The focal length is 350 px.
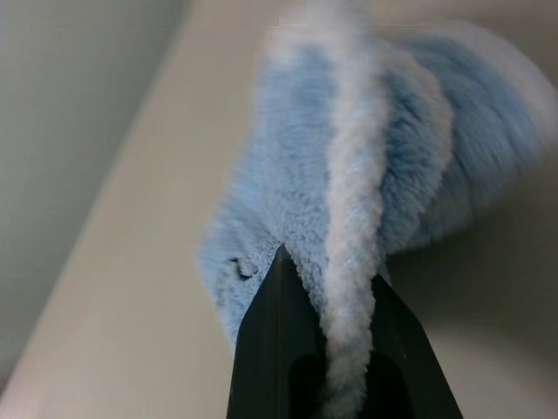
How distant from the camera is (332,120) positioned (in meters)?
0.07

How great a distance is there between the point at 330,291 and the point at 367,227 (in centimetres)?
1.3

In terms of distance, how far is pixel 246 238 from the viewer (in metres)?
0.13

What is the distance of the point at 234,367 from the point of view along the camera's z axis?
59mm

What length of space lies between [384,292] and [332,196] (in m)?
0.02

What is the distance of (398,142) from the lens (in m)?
0.07

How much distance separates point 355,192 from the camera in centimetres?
6.2

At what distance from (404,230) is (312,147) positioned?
2.5cm

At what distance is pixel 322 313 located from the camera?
0.205 ft

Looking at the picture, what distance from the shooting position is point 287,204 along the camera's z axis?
7.2 centimetres

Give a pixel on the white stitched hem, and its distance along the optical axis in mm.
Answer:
[349,200], 63 mm

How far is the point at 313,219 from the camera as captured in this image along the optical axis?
2.66 inches

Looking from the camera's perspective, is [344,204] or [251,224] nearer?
[344,204]

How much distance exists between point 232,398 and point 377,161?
0.05 metres

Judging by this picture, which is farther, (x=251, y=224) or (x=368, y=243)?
(x=251, y=224)

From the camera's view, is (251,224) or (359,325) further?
(251,224)

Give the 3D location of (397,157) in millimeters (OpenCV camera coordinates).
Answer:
(24, -10, 69)

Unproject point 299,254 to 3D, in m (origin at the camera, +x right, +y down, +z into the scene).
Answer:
(0.005, 0.009, 0.068)
